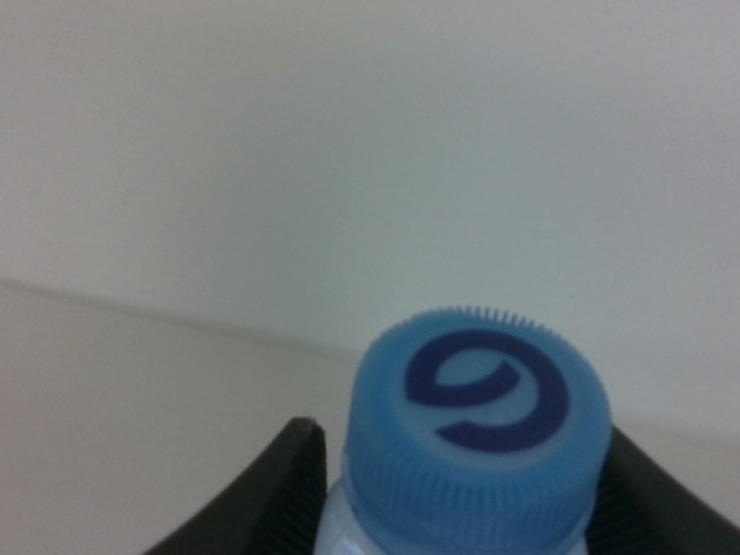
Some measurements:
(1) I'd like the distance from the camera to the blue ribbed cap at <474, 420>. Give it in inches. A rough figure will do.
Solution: 3 inches
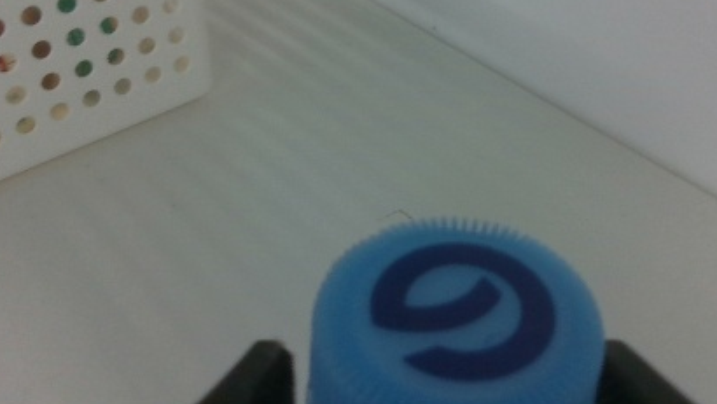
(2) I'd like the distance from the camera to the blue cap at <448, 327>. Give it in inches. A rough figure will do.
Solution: 3 inches
